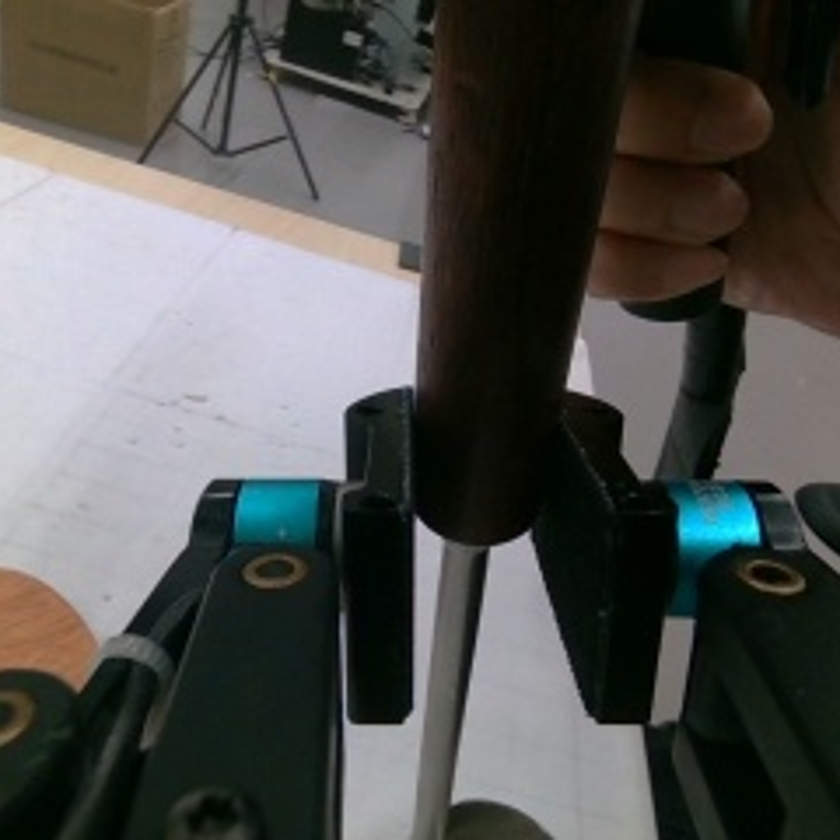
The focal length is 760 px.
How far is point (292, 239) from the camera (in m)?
0.542
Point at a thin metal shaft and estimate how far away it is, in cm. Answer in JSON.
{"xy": [460, 575], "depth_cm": 10.7}
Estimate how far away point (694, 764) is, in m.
0.075
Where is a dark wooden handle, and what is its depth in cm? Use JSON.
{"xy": [530, 57], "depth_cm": 6.8}
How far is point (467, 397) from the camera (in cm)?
8.8
